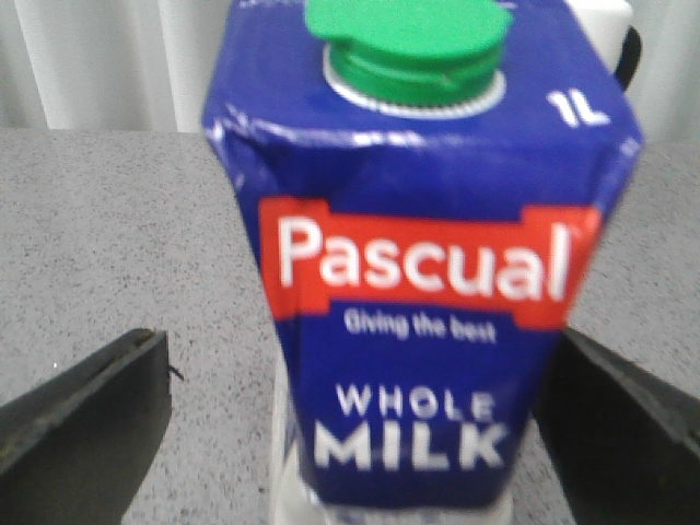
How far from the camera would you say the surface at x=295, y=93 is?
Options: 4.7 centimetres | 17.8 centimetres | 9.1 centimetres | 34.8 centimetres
9.1 centimetres
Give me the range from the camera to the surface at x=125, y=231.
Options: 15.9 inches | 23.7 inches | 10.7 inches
15.9 inches
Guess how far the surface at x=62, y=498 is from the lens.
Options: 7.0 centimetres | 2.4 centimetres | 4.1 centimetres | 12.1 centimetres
7.0 centimetres
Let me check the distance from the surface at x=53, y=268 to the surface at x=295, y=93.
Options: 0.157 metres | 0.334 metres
0.334 metres
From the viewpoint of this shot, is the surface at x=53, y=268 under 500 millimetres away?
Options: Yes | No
Yes
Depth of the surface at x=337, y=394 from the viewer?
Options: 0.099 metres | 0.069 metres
0.099 metres
